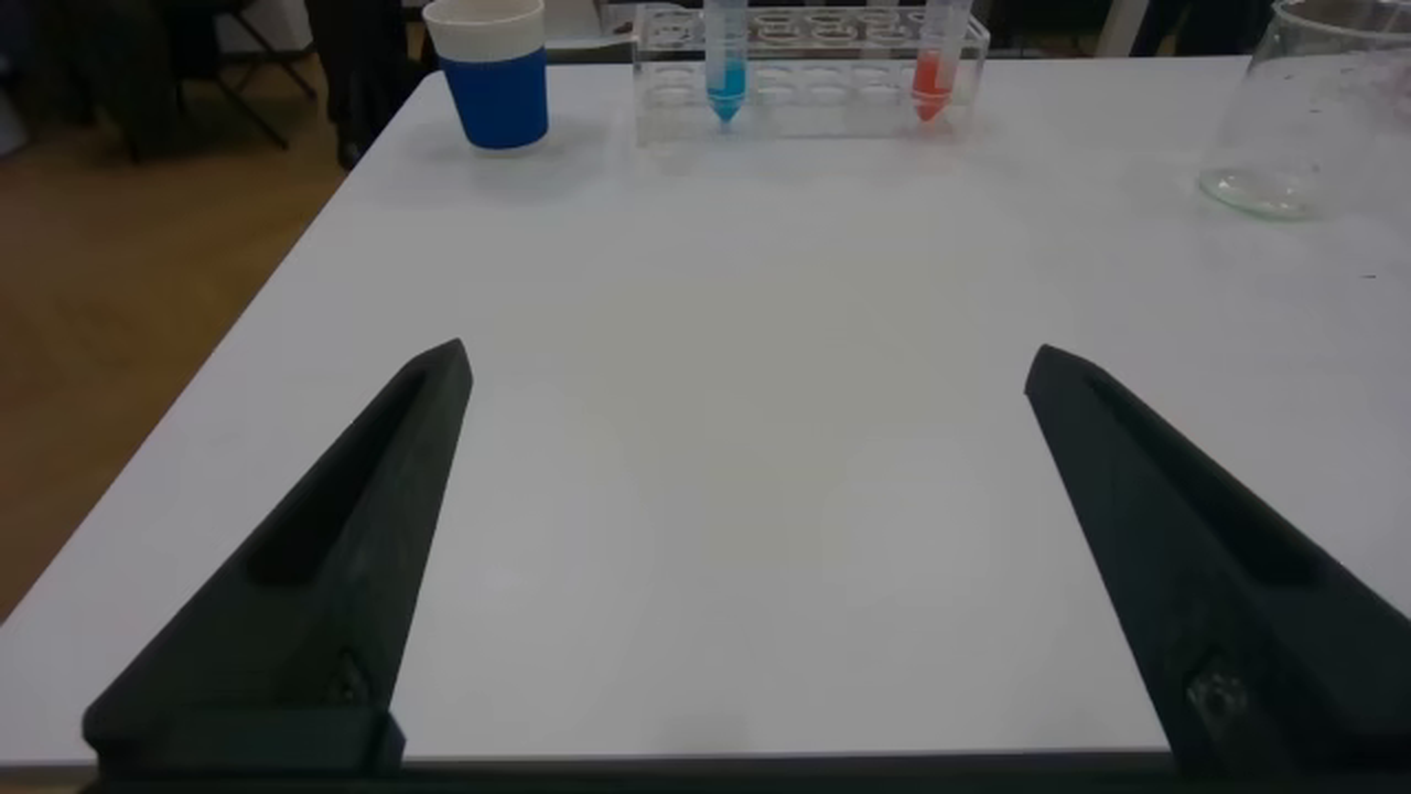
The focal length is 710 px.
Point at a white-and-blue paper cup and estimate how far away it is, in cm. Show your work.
Position in the image: (488, 31)
Edge pixels: (446, 76), (545, 72)
Apparent span = sqrt((545 - 446)^2 + (76 - 72)^2) = 99 px
Real span ≈ 6.4 cm
Distance = focal length * real span / apparent span = 710 * 6.4 / 99 = 45.9 cm
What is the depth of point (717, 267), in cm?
39.9
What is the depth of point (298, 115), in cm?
238.2
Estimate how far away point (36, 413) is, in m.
1.35
